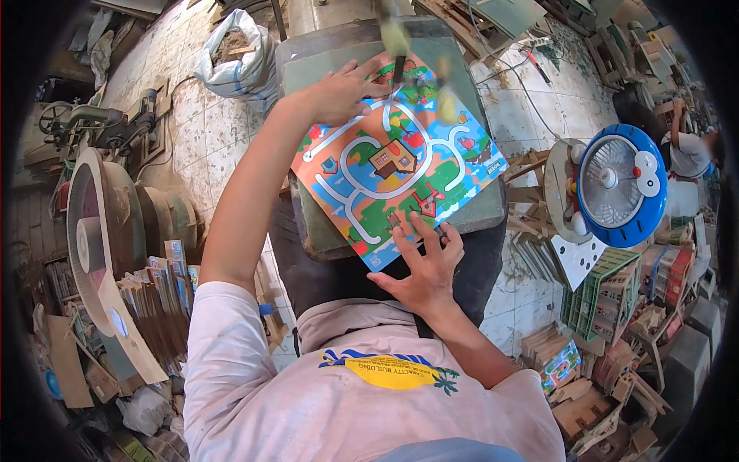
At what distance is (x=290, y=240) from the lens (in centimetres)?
52.2

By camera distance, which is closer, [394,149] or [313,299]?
[394,149]

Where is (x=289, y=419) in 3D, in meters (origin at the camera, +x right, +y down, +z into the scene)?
(-0.081, 0.176, 0.166)

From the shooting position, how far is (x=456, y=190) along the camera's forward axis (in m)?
0.363

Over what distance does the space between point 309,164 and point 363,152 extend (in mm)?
89

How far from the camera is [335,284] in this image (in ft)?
1.592

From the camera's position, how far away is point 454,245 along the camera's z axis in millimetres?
345

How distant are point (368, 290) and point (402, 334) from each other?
121mm

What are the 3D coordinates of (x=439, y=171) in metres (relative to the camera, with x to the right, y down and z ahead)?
(0.106, -0.101, 0.359)

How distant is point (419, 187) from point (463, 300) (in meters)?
0.242

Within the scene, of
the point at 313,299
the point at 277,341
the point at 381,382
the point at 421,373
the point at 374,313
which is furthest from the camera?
the point at 277,341

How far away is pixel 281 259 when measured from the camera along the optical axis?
534mm

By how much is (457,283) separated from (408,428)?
31.0 cm

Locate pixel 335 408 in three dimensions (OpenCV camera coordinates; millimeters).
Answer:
(-38, 176, 192)

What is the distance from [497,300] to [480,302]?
0.780 meters

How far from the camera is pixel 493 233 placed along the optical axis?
43.8 cm

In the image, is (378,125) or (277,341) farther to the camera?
(277,341)

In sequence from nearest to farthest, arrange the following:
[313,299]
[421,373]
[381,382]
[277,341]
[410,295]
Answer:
[381,382] < [421,373] < [410,295] < [313,299] < [277,341]

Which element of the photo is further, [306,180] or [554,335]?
[554,335]

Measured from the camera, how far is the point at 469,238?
0.438 meters

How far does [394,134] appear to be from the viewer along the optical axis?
354 mm

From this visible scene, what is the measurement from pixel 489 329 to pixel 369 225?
1.095 meters

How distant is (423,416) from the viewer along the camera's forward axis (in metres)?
0.188
